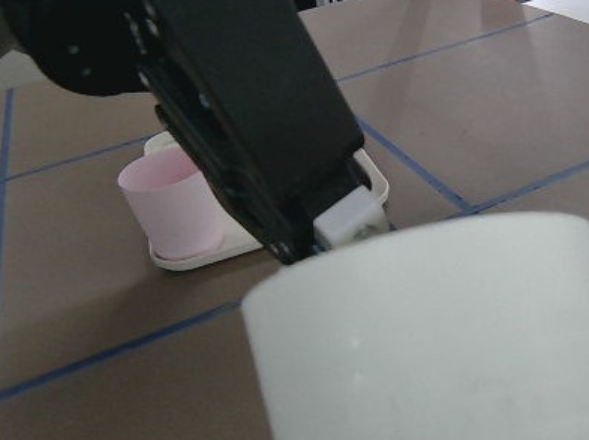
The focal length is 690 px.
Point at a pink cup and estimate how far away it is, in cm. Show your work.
Location: (171, 199)
Endpoints: (147, 154), (200, 253)
Size in pixels = sqrt((200 - 147)^2 + (253 - 154)^2) = 112 px
True size ≈ 9.9 cm
Depth = focal length * true size / size in pixels = 690 * 9.9 / 112 = 61.0 cm
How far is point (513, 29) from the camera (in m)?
1.04
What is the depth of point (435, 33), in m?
1.08
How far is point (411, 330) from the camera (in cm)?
11.0
